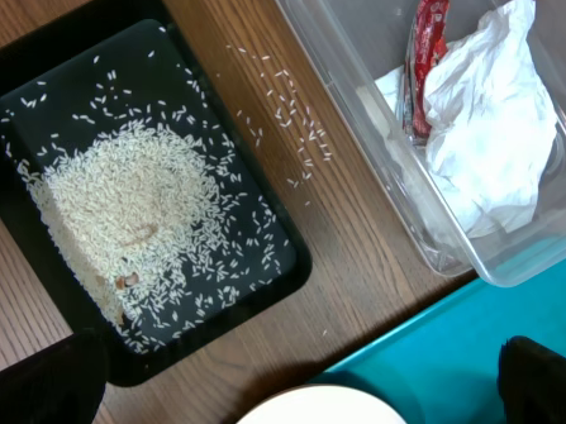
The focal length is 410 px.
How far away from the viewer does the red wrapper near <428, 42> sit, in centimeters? The depth is 34.1 cm.
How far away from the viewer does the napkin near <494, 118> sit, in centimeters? The depth is 32.6 cm.
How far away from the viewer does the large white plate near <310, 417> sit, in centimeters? The depth is 34.6 cm.
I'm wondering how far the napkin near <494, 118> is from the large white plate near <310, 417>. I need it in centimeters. ~28.8 cm
